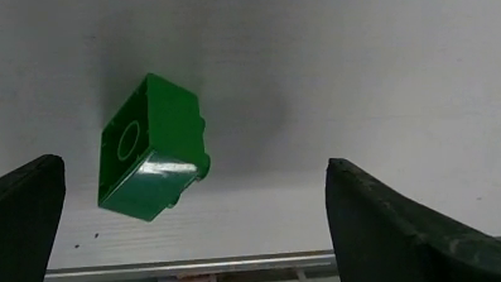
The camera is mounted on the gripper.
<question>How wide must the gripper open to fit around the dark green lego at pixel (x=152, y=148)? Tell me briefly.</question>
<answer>Somewhere near 4.4cm.</answer>
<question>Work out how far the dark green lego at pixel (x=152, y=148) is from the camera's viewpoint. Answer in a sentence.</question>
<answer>The dark green lego at pixel (x=152, y=148) sits about 13.4cm away.</answer>
